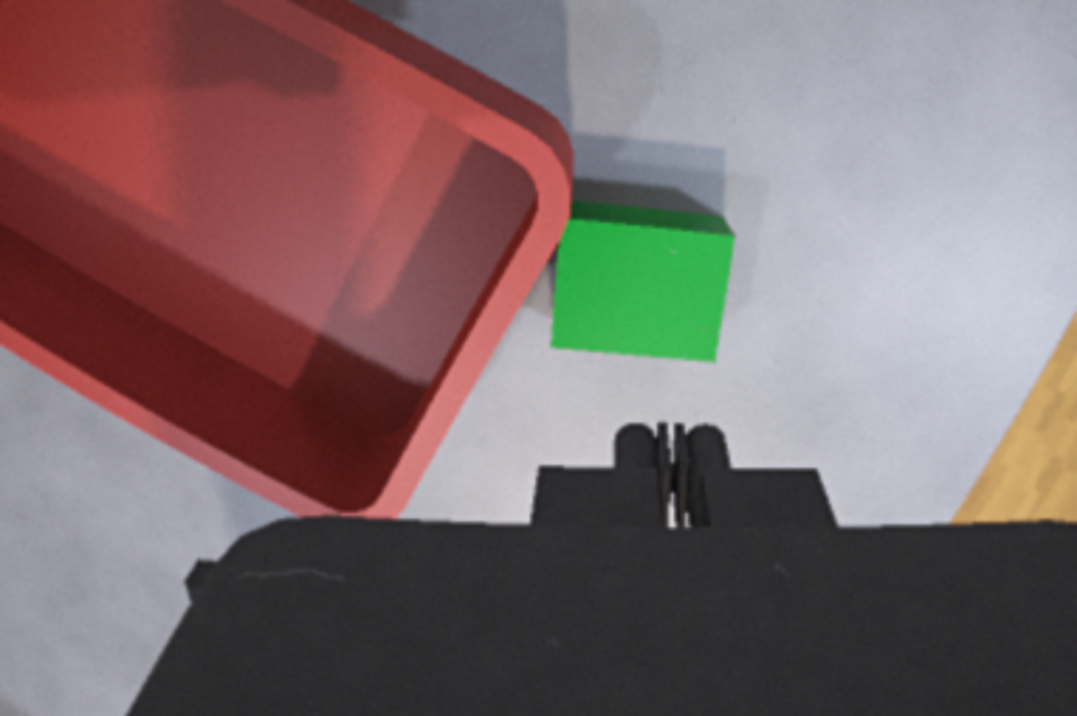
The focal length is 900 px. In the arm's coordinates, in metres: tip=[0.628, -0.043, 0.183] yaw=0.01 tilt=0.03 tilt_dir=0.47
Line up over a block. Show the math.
Block: at (641, 283)
Where the gripper would land: (637, 261)
Gap right in the image ≈ 0.001 m
Gap up in the image ≈ -0.007 m
Image right, in the arm's axes = (cos(yaw), sin(yaw)) = (cos(0.01), sin(0.01)) = (1.000, 0.010)
Image up, in the arm's axes = (-sin(yaw), cos(yaw)) = (-0.010, 1.000)
Move = gap right × image right + gap up × image up = 0.001 × (1.000, 0.010) + (-0.007) × (-0.010, 1.000) = (0.001, -0.007) m
Target = tip + move = (0.628, -0.043) + (0.001, -0.007) = (0.629, -0.050) m
Length of the move = √(0.001² + (-0.007)²) = 0.007 m
Lined up before the move (within 0.02 m)? 0.007 < 0.02, so yes
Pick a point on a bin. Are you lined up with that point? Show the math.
Bin: at (198, 184)
Where the gripper would land: (637, 261)
Gap right in the image ≈ -0.143 m
Gap up in the image ≈ 0.019 m
Image right, in the arm's axes = (cos(yaw), sin(yaw)) = (cos(0.01), sin(0.01)) = (1.000, 0.010)
Image up, in the arm's axes = (-sin(yaw), cos(yaw)) = (-0.010, 1.000)
Move = gap right × image right + gap up × image up = -0.143 × (1.000, 0.010) + 0.019 × (-0.010, 1.000) = (-0.143, 0.018) m
Target = tip + move = (0.628, -0.043) + (-0.143, 0.018) = (0.485, -0.025) m
Length of the move = √((-0.143)² + 0.018²) = 0.144 m
Lined up (within 0.02 m)? 0.144 ≥ 0.02, so no
